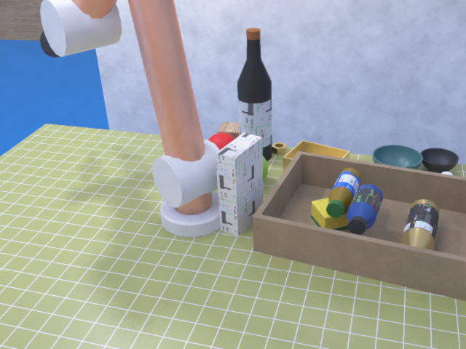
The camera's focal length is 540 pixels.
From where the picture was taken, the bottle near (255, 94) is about 45.8 in away.
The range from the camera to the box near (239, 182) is 37.8 in.
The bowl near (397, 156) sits 47.7 in from the camera.
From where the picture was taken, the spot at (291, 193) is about 43.3 in away.
